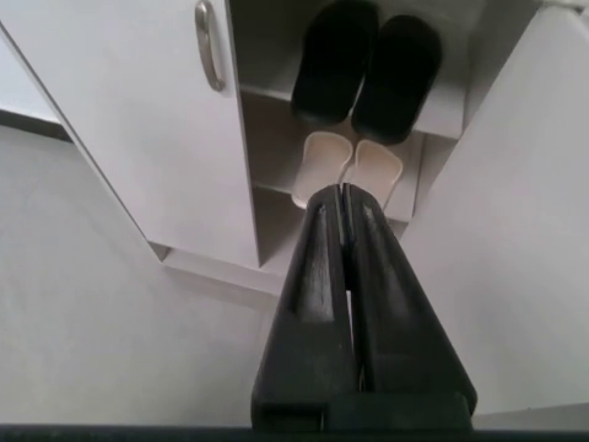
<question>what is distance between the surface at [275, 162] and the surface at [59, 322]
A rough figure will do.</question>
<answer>Approximately 63 cm.</answer>
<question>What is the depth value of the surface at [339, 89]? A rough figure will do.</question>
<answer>Approximately 53 cm.</answer>
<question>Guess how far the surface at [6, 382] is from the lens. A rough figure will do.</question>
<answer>Approximately 87 cm.</answer>
